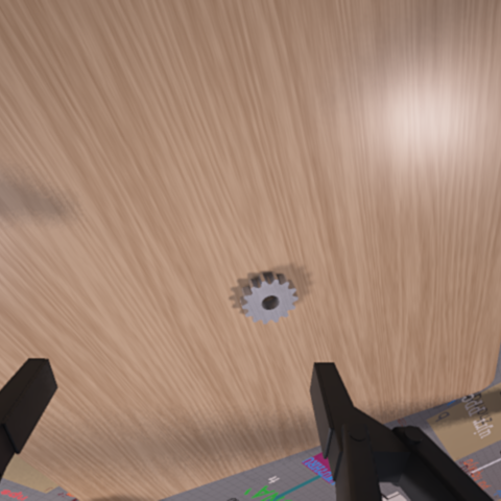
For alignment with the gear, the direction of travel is right.
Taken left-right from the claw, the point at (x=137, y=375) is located 62 millimetres to the left.
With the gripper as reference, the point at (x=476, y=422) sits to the right.
